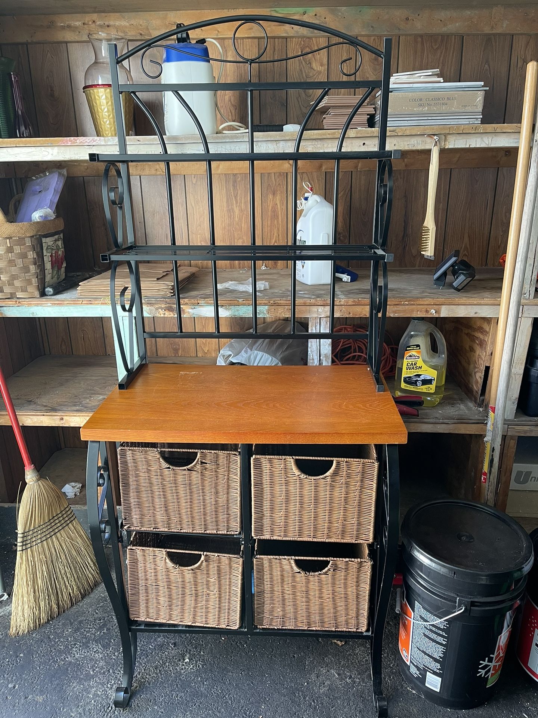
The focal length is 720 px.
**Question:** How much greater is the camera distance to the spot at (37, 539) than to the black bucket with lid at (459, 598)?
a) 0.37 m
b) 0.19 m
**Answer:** a) 0.37 m

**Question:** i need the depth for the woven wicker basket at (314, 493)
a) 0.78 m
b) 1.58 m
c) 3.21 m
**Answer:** b) 1.58 m

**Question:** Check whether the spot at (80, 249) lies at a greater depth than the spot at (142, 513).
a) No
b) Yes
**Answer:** b) Yes

